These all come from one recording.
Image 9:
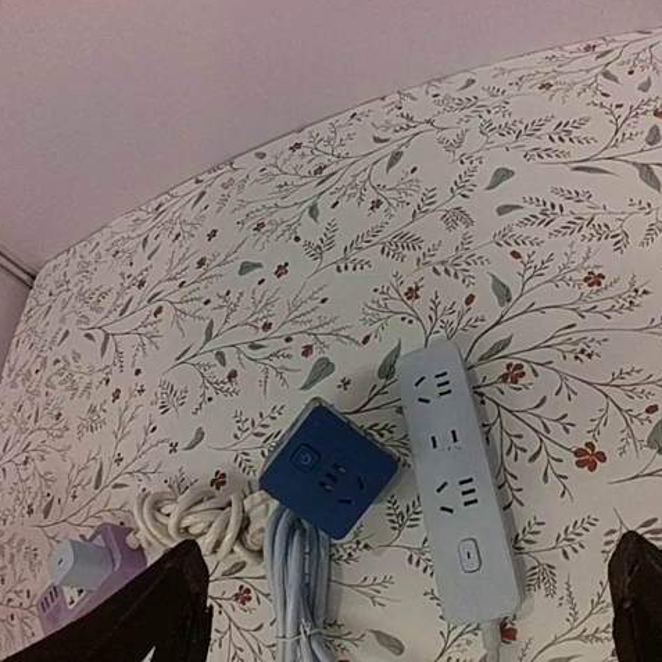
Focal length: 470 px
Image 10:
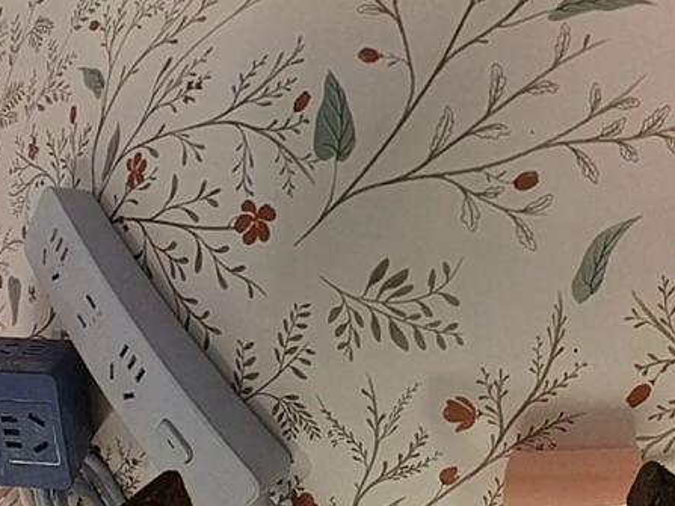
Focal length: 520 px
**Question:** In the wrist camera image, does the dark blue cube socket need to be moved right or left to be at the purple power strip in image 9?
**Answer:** left

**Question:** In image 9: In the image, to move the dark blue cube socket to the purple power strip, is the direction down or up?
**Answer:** down

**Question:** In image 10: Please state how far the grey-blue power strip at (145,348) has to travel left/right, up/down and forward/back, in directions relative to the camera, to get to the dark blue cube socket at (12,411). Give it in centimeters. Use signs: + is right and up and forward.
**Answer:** (-7.2, -3.4, -0.8)

